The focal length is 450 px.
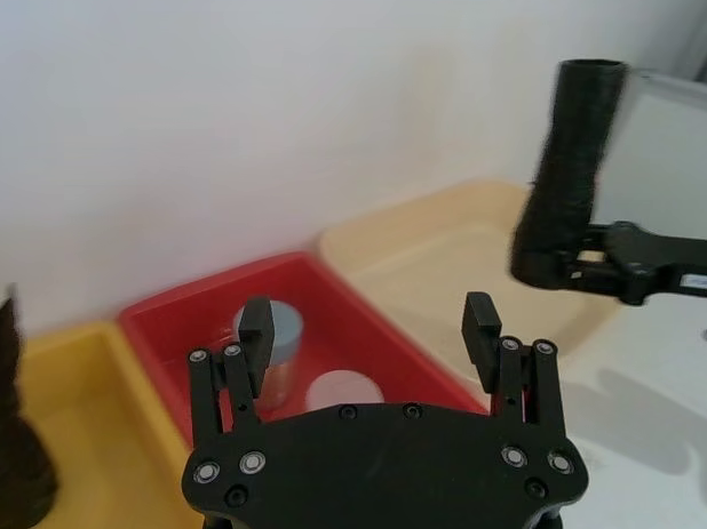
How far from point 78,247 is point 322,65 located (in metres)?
0.243

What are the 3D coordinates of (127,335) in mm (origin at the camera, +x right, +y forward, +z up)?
(-178, 354, -56)

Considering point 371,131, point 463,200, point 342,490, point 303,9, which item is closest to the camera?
point 342,490

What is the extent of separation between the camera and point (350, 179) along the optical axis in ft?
1.624

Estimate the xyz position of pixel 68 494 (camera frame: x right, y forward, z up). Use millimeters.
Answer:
(-194, 303, -156)

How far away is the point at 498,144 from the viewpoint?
0.701 meters

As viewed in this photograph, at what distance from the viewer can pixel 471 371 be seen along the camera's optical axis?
47.9cm

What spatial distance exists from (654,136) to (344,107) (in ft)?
2.336

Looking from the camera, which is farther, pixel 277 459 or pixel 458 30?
pixel 458 30

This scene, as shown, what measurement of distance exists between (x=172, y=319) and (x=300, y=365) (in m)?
0.125

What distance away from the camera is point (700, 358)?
2.026 ft

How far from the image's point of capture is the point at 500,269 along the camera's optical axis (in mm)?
644

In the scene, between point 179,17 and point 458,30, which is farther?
point 458,30

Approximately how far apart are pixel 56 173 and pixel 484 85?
506mm

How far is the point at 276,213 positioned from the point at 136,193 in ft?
0.458

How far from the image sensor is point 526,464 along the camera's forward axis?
10.2cm

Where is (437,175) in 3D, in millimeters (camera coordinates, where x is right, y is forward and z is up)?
(116, 619, 123)

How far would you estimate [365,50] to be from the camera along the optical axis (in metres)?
0.416

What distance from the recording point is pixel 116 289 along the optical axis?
0.358 meters

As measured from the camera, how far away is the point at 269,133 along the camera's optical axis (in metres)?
0.385

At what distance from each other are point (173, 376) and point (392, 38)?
0.375m

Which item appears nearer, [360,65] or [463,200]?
[360,65]

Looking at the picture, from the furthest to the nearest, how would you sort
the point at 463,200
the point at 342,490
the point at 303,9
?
the point at 463,200
the point at 303,9
the point at 342,490
